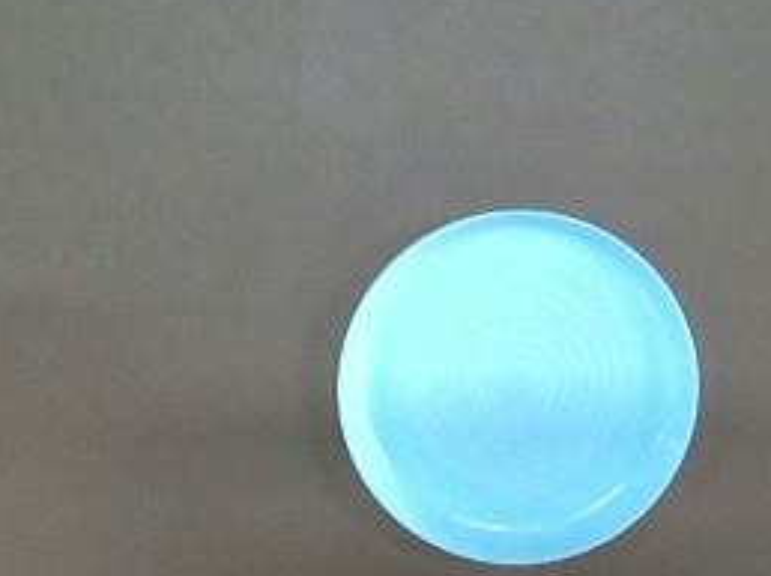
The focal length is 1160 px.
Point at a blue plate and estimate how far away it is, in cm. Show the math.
Pixel: (515, 359)
Edges: (392, 514), (643, 262)
Apparent size = √((643 − 392)² + (514 − 262)²) = 356 px
Physical size ≈ 18.3 cm
Distance = focal length × physical size ÷ apparent size = 1160 × 18.3 ÷ 356 = 59.6 cm
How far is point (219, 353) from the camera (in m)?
0.605
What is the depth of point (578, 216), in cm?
59.4
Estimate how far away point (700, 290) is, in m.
0.600
